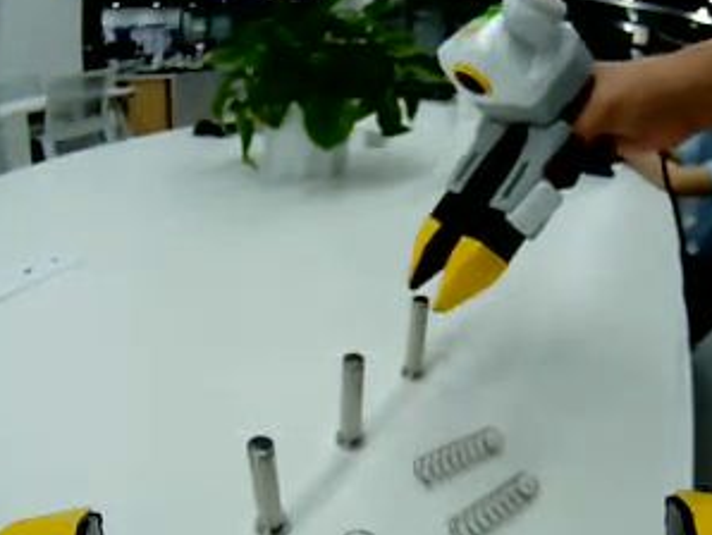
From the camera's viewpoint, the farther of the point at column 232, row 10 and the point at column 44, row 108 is the point at column 232, row 10.
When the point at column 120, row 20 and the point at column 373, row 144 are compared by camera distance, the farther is the point at column 120, row 20.
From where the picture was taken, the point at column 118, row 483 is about 237 millimetres away.
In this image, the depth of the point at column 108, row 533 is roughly 205 millimetres.
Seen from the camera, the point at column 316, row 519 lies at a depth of 229 millimetres.
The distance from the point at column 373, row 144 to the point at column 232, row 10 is 5895 millimetres.
